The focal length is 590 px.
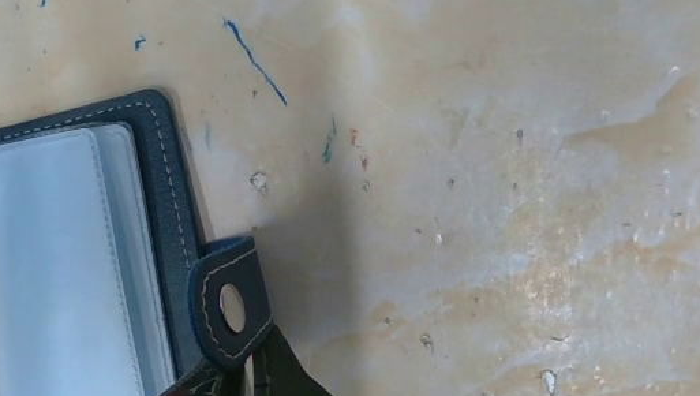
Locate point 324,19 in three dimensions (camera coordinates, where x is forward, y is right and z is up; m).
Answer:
(0.140, -0.007, 0.041)

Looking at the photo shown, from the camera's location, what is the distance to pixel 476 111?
0.141 metres

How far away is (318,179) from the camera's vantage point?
0.472ft

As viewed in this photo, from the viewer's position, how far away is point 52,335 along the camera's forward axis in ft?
0.467

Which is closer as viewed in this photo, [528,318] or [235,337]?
[235,337]

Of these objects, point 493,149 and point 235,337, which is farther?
point 493,149

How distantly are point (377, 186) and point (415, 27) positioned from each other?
0.119 ft

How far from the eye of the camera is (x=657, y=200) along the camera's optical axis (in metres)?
0.141

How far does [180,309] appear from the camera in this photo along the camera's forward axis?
141 mm

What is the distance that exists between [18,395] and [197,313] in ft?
0.252

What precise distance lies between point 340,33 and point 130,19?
0.169 ft

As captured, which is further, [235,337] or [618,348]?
[618,348]

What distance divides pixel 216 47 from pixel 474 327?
0.091 meters

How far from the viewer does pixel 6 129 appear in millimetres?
146

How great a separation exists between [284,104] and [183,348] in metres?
0.065

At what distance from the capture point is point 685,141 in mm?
140

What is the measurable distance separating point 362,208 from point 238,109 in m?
0.038

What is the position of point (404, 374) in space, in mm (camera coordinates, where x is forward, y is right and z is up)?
(147, 13, -44)

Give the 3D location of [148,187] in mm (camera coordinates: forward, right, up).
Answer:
(142, -50, 3)

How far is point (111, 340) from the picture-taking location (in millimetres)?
142

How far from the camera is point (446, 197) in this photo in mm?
143
